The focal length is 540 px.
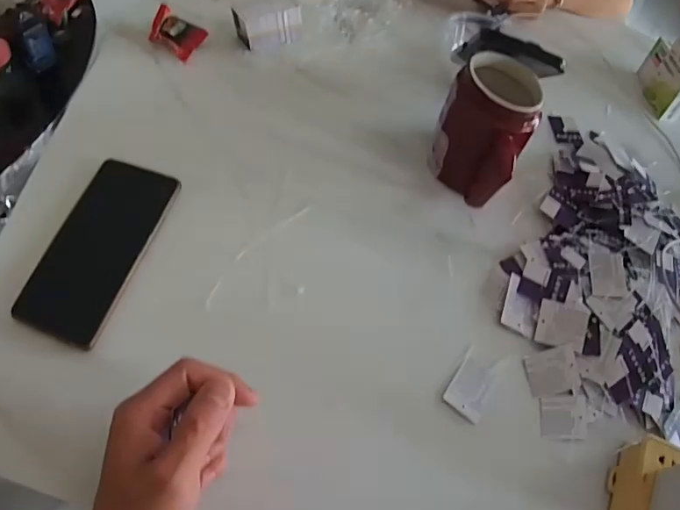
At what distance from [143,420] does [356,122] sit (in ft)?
1.176

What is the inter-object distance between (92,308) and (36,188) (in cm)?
13.5

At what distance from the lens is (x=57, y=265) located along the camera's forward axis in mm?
373

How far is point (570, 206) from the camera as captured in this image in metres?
0.502

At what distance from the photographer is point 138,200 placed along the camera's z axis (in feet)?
1.363

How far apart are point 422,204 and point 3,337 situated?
14.57 inches

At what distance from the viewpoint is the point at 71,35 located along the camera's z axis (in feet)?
3.203

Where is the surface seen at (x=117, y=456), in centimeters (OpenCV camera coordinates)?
(-12.2, 11.5, 27.1)

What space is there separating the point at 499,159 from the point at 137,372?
0.328m

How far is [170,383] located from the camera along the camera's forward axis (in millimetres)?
285

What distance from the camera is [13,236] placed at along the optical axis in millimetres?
383

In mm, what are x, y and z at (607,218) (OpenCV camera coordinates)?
(272, -39, 491)

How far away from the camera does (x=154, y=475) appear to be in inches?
10.11

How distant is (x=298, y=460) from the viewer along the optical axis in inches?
14.70

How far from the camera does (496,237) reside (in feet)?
1.569

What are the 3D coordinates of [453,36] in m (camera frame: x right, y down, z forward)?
(0.133, -0.232, 0.541)

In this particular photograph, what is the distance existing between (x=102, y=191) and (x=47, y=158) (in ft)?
0.244
